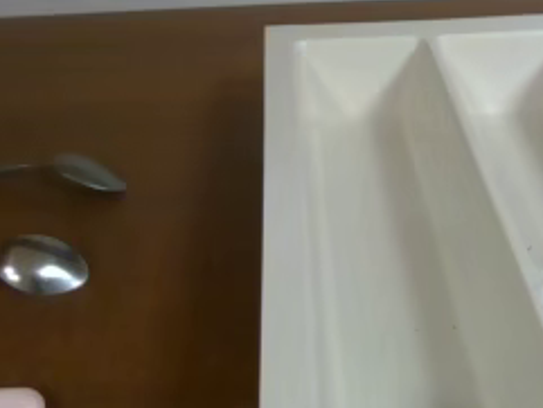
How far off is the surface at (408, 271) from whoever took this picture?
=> 0.329 meters
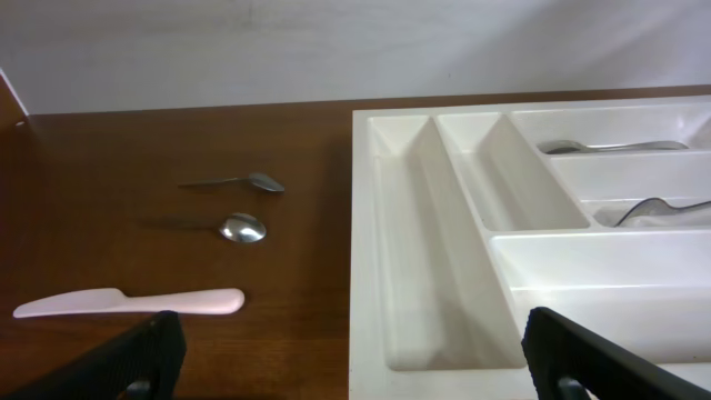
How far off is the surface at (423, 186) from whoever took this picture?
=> 0.384 meters
